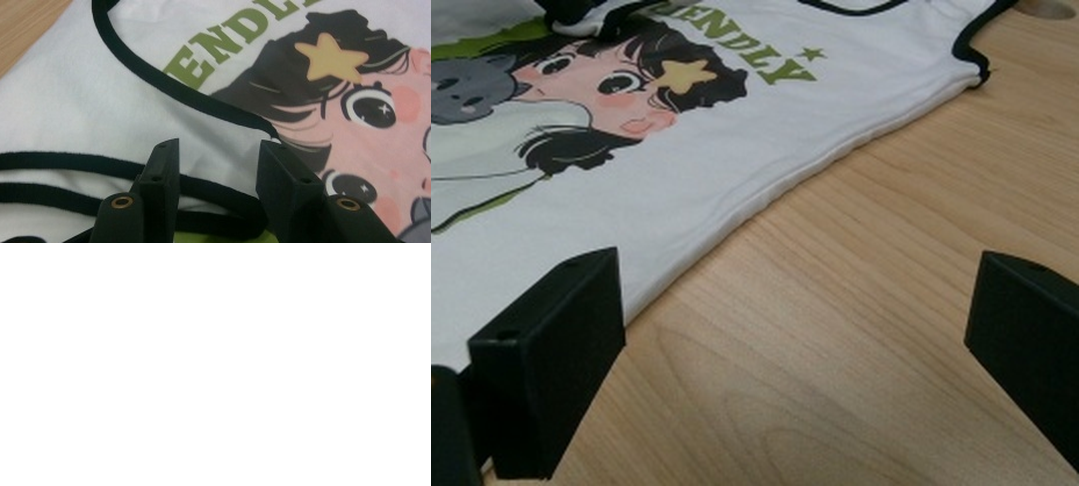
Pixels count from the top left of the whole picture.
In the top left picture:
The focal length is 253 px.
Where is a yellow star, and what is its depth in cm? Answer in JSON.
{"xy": [330, 55], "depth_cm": 13.9}
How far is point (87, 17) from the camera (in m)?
0.155
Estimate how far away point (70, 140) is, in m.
0.127
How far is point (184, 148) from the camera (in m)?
0.122
